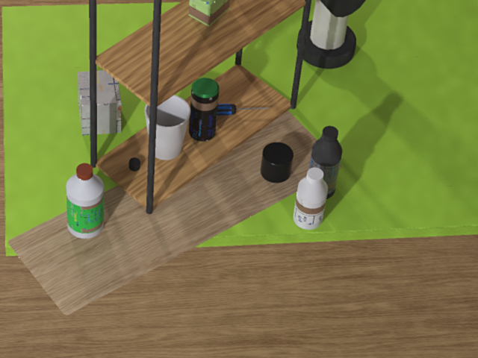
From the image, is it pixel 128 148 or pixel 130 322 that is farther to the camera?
pixel 130 322

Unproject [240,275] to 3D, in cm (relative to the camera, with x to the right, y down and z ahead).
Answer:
(0.3, 25.3, 390.7)

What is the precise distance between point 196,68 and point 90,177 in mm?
272

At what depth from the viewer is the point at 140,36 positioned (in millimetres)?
2701

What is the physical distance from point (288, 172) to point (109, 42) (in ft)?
1.664

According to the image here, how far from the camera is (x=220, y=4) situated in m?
2.723

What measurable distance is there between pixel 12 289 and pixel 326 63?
3.904 ft

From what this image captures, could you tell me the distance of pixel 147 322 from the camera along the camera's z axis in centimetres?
379.2

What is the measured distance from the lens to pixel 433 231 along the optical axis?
2.853m

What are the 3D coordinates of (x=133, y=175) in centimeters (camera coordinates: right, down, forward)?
(-20.3, -0.6, 286.2)

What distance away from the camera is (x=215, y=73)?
120.64 inches

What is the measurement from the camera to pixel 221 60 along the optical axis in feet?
8.795

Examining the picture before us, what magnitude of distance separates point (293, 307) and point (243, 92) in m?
0.983

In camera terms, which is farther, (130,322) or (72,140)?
(130,322)

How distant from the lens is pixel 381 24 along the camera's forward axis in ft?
10.470

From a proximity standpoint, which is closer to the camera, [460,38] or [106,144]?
[106,144]

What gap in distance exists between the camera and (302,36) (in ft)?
9.378
